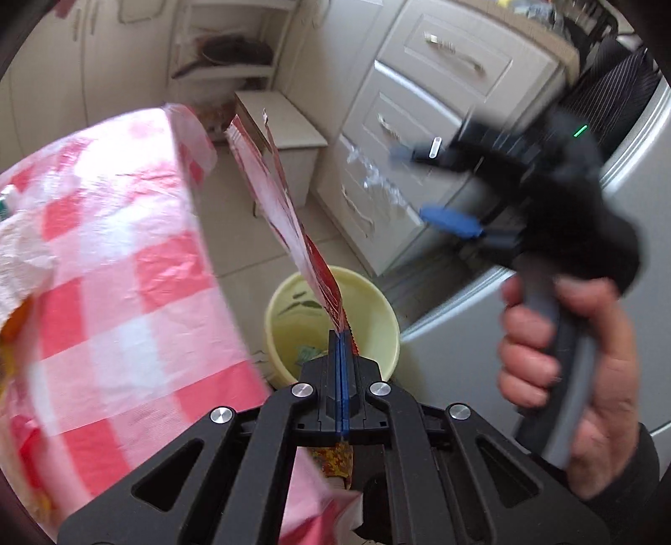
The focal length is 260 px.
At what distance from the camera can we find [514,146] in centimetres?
9.8

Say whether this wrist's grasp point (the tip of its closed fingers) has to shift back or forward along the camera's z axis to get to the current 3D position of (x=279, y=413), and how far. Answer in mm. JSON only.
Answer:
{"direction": "back", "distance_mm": 64}

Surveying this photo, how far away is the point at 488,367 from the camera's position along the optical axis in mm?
337

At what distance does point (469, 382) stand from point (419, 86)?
565mm

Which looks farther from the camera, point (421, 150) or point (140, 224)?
point (140, 224)

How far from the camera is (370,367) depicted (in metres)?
0.097

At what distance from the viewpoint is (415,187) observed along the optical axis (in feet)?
1.641

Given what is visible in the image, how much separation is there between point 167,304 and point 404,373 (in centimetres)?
49.5

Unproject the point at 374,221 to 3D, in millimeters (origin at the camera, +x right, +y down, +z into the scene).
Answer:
(99, -124, 626)

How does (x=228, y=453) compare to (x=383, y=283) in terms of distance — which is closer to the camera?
(x=228, y=453)

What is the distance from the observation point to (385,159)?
21.00 inches

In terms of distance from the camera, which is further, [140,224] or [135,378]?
[140,224]

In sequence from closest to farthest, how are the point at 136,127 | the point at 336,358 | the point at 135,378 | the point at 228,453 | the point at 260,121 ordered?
the point at 228,453, the point at 336,358, the point at 135,378, the point at 136,127, the point at 260,121

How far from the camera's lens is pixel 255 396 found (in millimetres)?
147

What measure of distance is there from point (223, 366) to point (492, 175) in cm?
19.9

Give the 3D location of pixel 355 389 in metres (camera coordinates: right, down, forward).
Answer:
(0.007, 0.039, 0.081)

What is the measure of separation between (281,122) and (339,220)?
1.110ft

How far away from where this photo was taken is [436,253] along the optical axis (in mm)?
971

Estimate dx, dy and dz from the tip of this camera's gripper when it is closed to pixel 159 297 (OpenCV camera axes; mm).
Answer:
(-127, -17, 27)

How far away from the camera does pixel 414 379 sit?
0.496 metres

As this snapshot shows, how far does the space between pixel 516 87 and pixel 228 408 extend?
504 millimetres

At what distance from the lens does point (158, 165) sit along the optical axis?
8.45 inches

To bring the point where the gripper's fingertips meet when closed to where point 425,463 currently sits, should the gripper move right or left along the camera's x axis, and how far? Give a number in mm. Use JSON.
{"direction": "right", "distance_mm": 22}

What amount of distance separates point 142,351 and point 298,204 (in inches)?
29.00

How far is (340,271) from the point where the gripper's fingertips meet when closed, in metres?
0.307

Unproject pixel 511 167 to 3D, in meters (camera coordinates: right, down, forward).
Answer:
(0.091, -0.054, 0.102)

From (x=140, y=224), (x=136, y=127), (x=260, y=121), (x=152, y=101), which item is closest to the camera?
(x=140, y=224)
